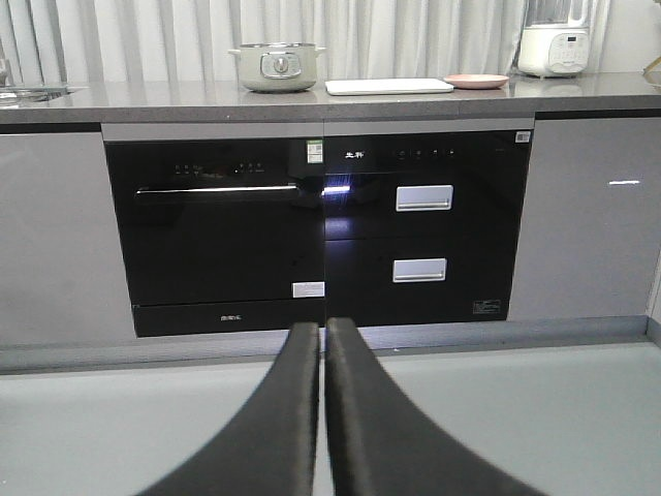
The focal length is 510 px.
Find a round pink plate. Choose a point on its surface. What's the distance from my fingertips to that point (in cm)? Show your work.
Where the fingertips would meet: pixel (319, 353), depth ≈ 12.0 cm
Round pink plate: pixel (465, 82), depth ≈ 155.1 cm
Ahead = object depth - fingertip depth = 155.1 - 12.0 = 143.1 cm
Right of the fingertips ≈ 44.2 cm
Down from the fingertips ≈ -46.3 cm
Distance = √(ahead² + right² + down²) = √(143.1² + 44.2² + (-46.3)²) = 156.8 cm
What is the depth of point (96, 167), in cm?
138.6
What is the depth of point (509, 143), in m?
1.444
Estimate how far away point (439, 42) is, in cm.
194.9
